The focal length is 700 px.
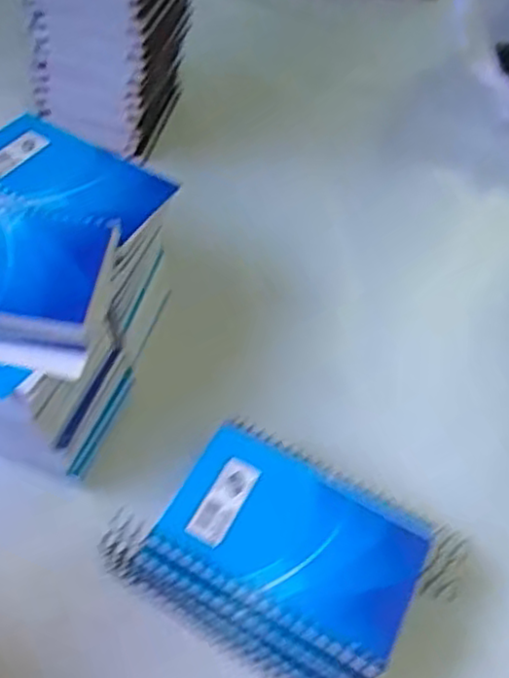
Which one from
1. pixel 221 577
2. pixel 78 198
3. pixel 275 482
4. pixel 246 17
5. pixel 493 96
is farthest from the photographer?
pixel 246 17

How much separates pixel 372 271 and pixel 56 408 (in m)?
0.35

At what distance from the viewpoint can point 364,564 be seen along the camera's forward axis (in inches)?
14.55

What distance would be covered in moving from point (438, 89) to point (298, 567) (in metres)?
0.57

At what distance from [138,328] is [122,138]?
0.703 feet

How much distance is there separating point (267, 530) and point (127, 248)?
0.19m

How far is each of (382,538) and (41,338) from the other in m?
0.21

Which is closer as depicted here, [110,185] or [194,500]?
[194,500]

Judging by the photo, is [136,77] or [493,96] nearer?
[136,77]

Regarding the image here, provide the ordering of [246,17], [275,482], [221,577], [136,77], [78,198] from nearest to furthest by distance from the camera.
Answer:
1. [221,577]
2. [275,482]
3. [78,198]
4. [136,77]
5. [246,17]

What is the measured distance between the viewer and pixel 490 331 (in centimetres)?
62.3

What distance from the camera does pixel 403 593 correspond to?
1.198 ft

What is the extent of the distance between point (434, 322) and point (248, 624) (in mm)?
345

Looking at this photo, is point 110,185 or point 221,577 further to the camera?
point 110,185

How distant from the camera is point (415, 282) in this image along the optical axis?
0.64m

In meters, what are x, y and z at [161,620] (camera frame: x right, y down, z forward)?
(-0.052, 0.154, 0.383)

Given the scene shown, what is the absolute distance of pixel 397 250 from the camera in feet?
2.14

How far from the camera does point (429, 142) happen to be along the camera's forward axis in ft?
2.38

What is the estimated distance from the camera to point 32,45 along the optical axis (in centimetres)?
55.3

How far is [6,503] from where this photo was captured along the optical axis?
0.42 m

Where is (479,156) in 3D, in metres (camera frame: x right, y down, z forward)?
(0.226, -0.185, 0.723)

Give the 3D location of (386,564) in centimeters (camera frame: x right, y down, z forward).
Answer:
(6.8, 11.8, 37.3)

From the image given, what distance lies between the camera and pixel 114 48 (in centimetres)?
54.2
